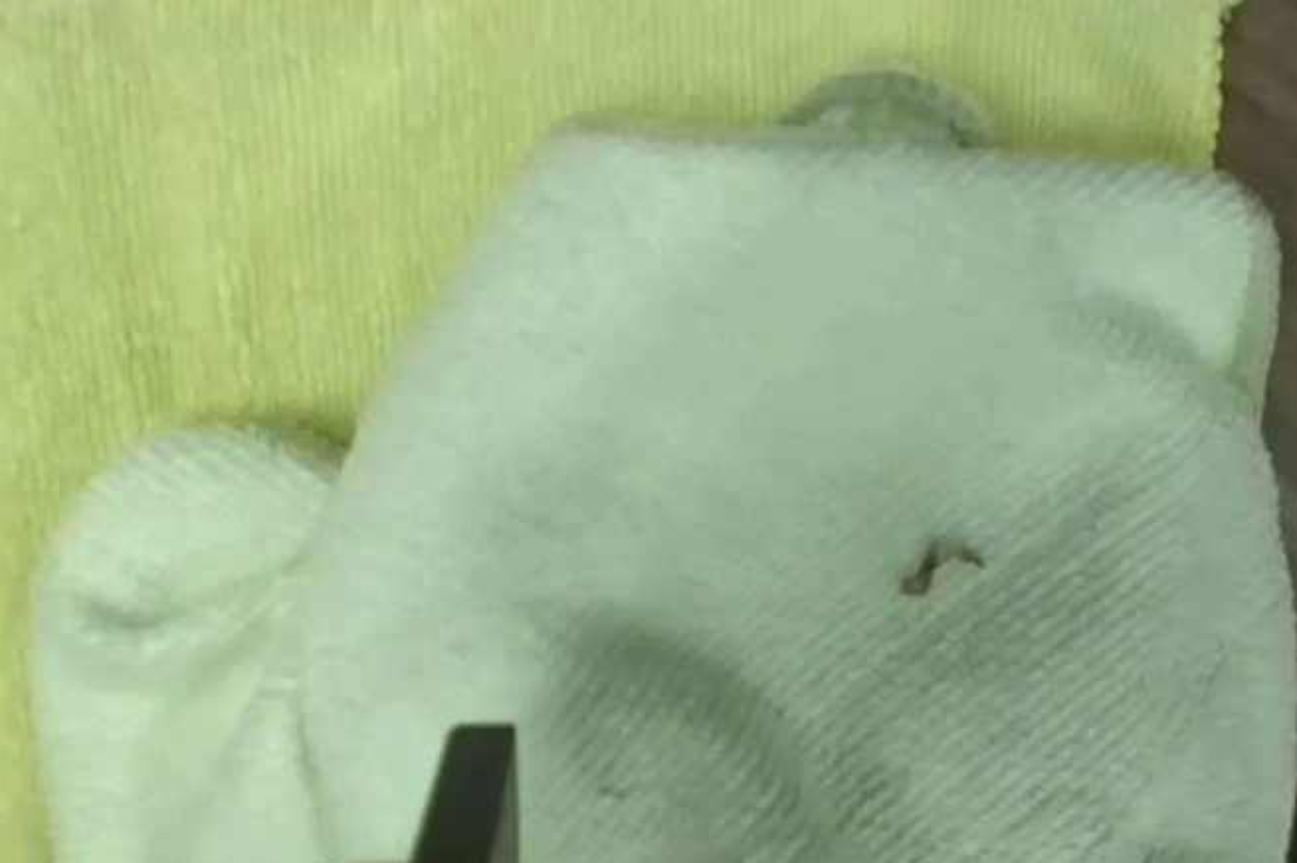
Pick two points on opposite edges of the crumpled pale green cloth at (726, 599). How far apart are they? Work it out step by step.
Actual size: about 18.1 cm
Edge pixels: (33, 620), (1290, 583)
Apparent size = sqrt((1290 - 33)^2 + (620 - 583)^2) = 1258 px
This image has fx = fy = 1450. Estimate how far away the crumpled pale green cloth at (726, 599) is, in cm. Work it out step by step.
Depth = focal length * actual size / apparent size = 1450 * 18.1 / 1258 = 20.9 cm
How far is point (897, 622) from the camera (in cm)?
20.0
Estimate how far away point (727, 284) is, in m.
0.187
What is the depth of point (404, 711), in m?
0.185
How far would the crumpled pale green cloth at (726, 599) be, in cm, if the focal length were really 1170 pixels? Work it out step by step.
Depth = focal length * actual size / apparent size = 1170 * 18.1 / 1258 = 16.8 cm
